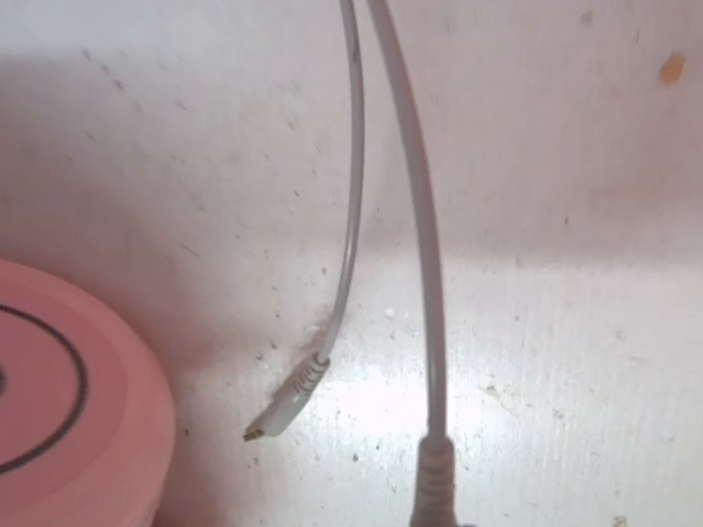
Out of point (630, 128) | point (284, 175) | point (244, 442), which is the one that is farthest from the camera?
point (244, 442)

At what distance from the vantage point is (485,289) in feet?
0.496

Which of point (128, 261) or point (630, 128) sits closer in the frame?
point (630, 128)

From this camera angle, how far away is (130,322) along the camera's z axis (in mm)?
177

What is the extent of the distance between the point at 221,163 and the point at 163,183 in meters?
0.019

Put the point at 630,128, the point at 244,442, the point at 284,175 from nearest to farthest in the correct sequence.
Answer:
the point at 630,128, the point at 284,175, the point at 244,442

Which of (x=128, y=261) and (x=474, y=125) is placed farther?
(x=128, y=261)

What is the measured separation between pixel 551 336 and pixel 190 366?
116 mm

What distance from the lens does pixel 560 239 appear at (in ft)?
0.469

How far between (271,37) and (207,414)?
11.3 cm

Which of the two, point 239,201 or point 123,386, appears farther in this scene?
point 239,201

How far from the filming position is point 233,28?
149 mm

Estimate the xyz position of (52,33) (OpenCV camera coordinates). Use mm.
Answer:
(-82, -60, 160)

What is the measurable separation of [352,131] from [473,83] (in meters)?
0.036

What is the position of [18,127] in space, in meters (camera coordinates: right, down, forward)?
(-0.095, -0.037, 0.169)

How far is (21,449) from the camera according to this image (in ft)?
0.387

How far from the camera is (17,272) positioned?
154mm

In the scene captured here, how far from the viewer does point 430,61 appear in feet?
0.458

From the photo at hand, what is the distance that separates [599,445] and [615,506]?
0.90 inches

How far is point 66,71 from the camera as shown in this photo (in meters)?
0.161

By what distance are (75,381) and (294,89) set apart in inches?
3.48

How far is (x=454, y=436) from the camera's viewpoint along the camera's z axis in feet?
0.540

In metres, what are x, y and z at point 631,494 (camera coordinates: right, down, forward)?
(0.093, 0.072, 0.157)
